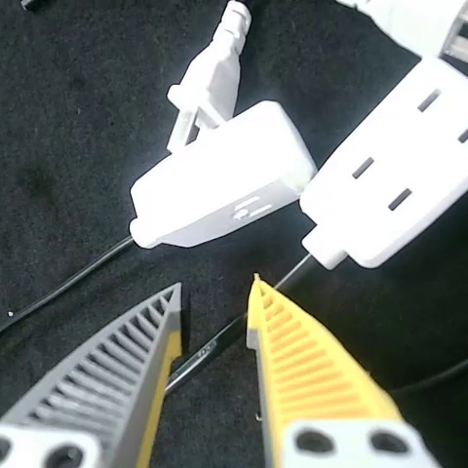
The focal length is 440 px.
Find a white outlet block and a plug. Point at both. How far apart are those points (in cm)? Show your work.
White outlet block: at (223, 175), depth ≈ 11.9 cm
Plug: at (204, 88), depth ≈ 13.2 cm
Difference in the image plane ≈ 2.8 cm
Depth difference = 13.2 − 11.9 = 1.3 cm
Total distance = √(difference in the image plane² + depth difference²) = √(2.8² + 1.3²) = 3.1 cm
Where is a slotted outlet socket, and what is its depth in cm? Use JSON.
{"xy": [413, 175], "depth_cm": 11.0}
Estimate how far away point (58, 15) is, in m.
0.17
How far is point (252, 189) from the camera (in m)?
0.12
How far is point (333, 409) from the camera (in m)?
0.08
